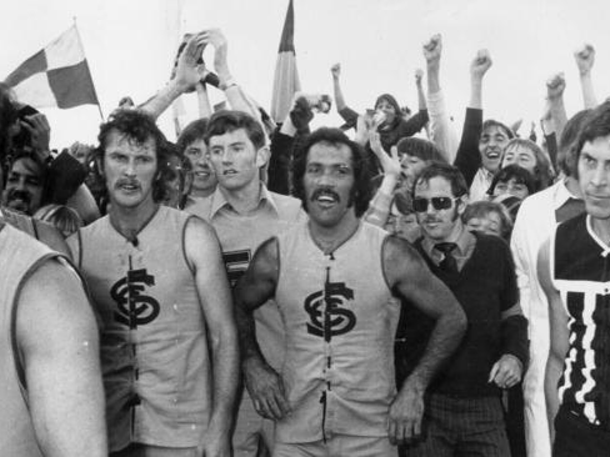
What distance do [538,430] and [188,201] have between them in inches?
105

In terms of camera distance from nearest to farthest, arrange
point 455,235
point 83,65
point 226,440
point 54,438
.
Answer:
point 54,438 → point 226,440 → point 455,235 → point 83,65

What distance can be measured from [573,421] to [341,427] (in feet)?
3.50

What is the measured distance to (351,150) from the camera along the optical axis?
4650mm

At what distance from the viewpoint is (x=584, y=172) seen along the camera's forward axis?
382 cm

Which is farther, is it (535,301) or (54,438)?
(535,301)

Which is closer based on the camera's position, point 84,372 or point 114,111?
point 84,372

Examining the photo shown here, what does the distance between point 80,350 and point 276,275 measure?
2373 millimetres

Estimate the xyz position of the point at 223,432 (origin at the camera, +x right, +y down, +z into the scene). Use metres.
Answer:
(-0.38, 0.94, 4.06)

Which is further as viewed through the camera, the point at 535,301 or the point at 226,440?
the point at 535,301

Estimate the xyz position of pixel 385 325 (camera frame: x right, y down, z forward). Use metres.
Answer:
(0.39, 0.47, 4.29)

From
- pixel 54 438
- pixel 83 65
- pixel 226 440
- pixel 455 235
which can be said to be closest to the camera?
pixel 54 438

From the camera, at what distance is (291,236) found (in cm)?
447

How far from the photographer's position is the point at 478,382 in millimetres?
4776

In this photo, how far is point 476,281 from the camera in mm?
4866

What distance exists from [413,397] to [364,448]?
1.11ft

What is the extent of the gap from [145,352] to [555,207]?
248 cm

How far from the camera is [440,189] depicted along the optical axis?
501cm

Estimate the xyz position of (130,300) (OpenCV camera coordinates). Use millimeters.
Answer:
(-803, 331, 4078)

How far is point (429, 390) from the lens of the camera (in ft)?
15.8

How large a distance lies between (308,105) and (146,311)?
114 inches

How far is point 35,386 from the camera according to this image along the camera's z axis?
2.03 meters

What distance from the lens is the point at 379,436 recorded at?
4.22 meters
